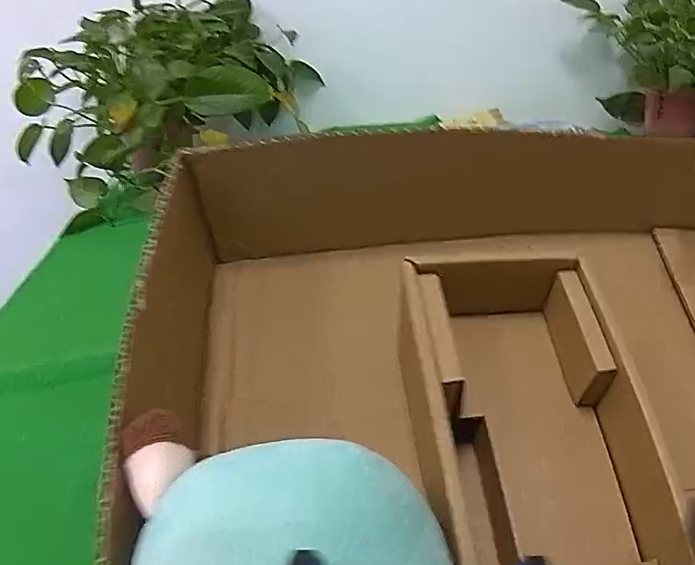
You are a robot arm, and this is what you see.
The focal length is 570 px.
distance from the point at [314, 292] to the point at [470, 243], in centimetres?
Around 9.9 cm.
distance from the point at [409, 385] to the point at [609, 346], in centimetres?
Around 8.7 cm.
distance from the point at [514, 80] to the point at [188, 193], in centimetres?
Around 95.3 cm.
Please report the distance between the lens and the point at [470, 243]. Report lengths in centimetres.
Roughly 33.6 cm from the viewpoint.
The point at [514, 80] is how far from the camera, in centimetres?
Its depth is about 107.1 cm.
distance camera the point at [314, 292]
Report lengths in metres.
That's 0.309 m.
